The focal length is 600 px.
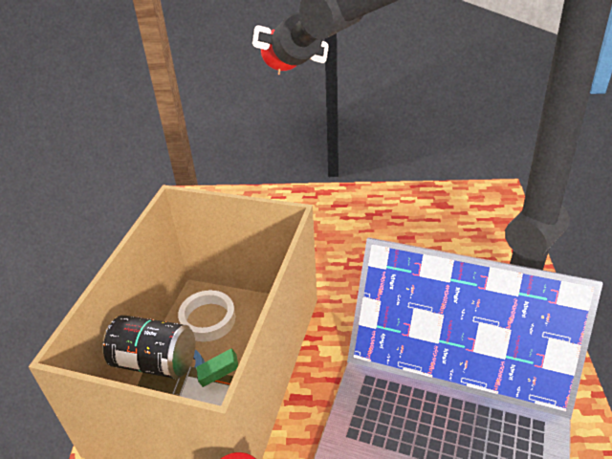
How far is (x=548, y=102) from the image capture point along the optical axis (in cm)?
76.8

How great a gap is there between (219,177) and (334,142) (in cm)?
56.4

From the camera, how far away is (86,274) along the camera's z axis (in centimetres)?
229.1

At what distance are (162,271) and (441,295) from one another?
0.466m

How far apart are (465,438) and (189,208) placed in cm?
55.6

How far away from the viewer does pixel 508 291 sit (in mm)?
874

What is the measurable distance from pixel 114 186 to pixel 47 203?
302 millimetres

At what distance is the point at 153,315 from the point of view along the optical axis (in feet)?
3.312

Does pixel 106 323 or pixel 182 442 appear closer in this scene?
pixel 182 442

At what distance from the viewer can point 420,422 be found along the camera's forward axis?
2.868ft

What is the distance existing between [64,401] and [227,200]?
38.7cm

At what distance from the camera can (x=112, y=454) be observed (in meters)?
0.825

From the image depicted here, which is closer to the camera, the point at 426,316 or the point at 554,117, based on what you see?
the point at 554,117

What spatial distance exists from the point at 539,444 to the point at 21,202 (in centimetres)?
247.7

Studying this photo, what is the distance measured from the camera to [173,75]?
1.889m

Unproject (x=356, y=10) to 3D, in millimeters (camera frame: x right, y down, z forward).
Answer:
(69, -303, 826)

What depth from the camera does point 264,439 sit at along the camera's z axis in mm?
848

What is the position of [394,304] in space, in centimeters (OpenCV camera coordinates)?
(13.6, 11.6, 92.6)

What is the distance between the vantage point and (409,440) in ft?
2.795

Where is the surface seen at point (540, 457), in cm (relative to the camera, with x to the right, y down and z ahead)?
(32.0, 31.1, 82.6)
